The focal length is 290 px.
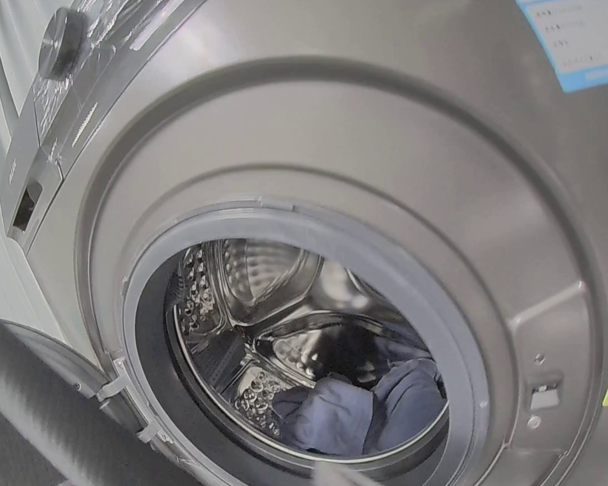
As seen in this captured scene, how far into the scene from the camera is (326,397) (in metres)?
0.410

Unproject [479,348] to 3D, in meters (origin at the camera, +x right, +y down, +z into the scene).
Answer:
(0.093, 0.048, 0.139)

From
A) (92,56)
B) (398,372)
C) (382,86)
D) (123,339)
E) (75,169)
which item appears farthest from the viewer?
(398,372)

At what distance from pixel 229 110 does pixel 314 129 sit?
47 mm

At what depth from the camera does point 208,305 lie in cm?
53.8

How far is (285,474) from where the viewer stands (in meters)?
0.279

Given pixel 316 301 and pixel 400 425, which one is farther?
pixel 316 301

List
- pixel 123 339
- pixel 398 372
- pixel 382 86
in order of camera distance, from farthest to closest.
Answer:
pixel 398 372
pixel 123 339
pixel 382 86

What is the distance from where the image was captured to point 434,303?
0.465 ft

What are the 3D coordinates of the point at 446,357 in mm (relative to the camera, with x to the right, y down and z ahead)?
(78, 55, 144)

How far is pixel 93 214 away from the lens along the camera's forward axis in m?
0.211

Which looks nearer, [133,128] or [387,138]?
[387,138]

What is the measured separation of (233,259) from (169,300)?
256mm

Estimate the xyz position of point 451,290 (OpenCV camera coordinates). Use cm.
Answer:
(7.3, 2.0, 14.1)

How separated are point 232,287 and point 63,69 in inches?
18.09

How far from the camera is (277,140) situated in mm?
152

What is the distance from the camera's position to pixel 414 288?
0.143 meters

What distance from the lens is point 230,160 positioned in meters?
0.164

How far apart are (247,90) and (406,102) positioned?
7.5 cm

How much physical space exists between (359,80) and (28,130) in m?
0.300

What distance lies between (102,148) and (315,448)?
414 mm

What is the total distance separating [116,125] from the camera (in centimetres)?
16.8

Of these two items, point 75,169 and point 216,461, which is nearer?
point 75,169
